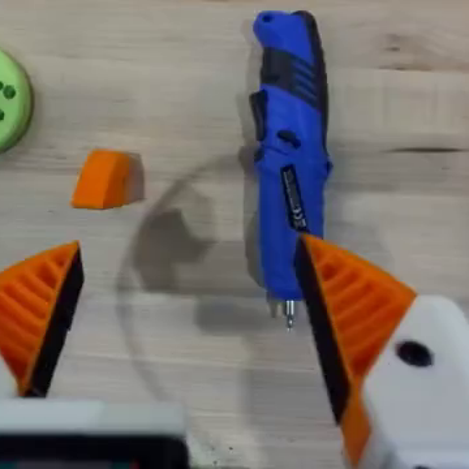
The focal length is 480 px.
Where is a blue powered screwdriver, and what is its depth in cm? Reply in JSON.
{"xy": [291, 98], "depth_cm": 32.6}
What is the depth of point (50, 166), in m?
0.378
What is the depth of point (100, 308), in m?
0.384
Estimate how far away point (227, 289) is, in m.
0.377
